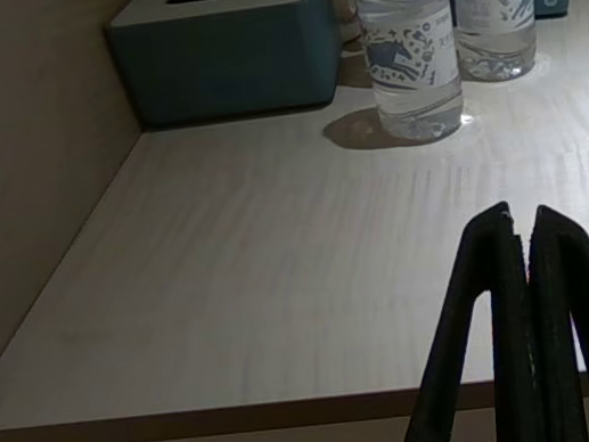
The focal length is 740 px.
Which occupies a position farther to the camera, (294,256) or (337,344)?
(294,256)

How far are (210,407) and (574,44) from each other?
439 mm

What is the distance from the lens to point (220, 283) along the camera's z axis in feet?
1.511

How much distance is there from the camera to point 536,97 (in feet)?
1.813

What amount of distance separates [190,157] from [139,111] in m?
0.072

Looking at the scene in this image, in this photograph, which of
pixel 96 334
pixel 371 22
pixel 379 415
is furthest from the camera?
pixel 371 22

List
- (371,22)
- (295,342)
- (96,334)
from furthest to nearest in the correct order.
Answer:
(371,22), (96,334), (295,342)

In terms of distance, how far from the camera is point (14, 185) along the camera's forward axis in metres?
0.492

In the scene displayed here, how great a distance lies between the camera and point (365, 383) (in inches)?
14.33

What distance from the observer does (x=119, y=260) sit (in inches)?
20.00

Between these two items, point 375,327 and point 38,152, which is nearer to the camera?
point 375,327

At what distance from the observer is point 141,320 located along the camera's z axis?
1.482 feet

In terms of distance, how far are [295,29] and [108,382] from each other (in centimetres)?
29.6

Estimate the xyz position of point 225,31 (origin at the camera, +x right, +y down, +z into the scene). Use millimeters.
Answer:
(-48, -141, 585)

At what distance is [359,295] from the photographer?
420 millimetres

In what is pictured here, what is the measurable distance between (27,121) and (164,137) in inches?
5.45

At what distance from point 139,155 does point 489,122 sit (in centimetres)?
27.3

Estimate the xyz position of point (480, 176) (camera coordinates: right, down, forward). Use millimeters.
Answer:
(123, -30, 482)

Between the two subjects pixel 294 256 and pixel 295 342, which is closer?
pixel 295 342

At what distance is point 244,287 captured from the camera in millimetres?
452

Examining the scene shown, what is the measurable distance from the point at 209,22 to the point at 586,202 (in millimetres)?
311

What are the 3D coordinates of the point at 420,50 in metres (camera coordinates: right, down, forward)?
(0.084, -0.114, 0.494)

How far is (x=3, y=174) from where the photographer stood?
1.590 ft
